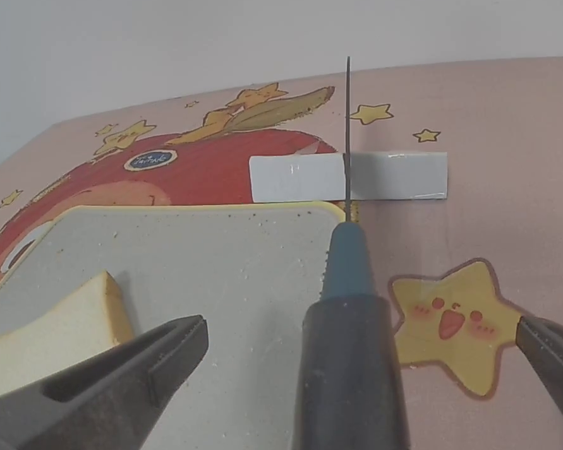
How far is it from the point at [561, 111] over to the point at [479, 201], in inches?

5.5 inches

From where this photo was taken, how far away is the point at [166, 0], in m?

0.370 metres

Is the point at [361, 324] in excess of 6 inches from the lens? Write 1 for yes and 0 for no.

0

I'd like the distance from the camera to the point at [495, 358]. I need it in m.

0.101 metres

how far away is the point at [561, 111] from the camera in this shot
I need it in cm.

18.6 centimetres

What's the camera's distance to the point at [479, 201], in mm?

155 millimetres

